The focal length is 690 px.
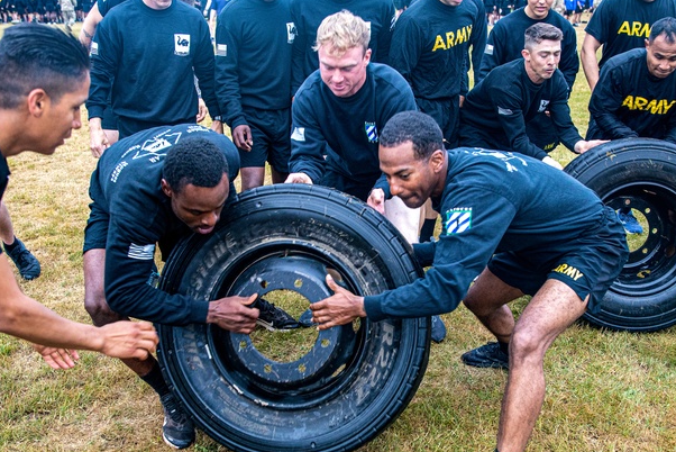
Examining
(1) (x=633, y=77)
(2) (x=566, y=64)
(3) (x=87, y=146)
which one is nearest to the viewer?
(1) (x=633, y=77)

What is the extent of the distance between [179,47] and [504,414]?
3.60m

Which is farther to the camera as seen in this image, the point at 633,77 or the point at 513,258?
the point at 633,77

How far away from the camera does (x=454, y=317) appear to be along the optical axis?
508cm

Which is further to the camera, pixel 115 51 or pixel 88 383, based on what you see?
pixel 115 51

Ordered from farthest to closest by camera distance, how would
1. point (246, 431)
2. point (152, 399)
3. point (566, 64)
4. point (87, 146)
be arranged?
1. point (87, 146)
2. point (566, 64)
3. point (152, 399)
4. point (246, 431)

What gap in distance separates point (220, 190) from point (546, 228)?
1555 mm

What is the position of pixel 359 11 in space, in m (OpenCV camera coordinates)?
(0.18, -1.68, 5.55)

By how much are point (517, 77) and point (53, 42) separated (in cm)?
357

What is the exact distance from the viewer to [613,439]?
138 inches

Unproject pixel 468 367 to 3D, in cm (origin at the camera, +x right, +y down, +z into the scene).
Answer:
(84, 91, 431)

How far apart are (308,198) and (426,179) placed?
619 mm

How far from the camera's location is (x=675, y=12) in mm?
6115

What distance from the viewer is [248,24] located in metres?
5.58

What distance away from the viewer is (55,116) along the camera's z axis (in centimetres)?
249

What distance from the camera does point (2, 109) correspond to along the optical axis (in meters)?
2.42

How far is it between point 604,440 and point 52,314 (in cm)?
275

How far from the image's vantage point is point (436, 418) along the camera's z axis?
3.72 m

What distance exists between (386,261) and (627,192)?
2273 millimetres

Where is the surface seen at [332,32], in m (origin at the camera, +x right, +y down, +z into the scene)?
(-0.02, -1.09, 3.98)

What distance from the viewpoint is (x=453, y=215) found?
3012 mm

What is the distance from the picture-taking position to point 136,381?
13.7ft

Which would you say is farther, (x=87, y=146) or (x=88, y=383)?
(x=87, y=146)
